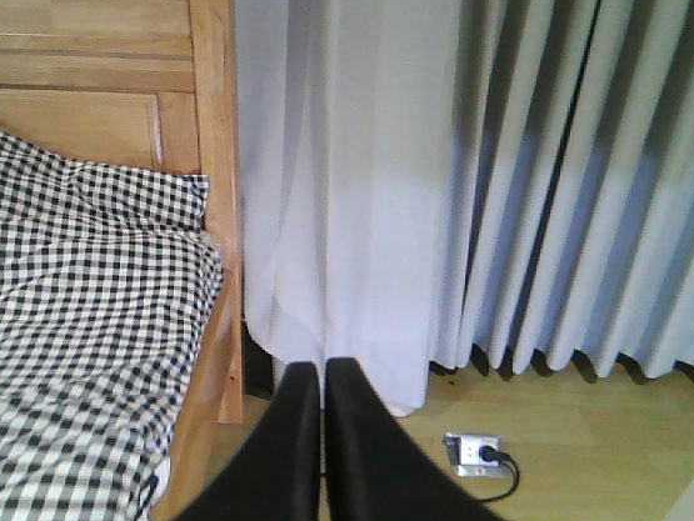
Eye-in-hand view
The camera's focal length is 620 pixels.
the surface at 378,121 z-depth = 116.7 cm
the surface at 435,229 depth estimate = 124.3 cm
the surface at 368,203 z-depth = 122.0 cm
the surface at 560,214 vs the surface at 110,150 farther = the surface at 560,214
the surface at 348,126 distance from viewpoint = 113.8 cm
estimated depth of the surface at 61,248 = 90.4 cm
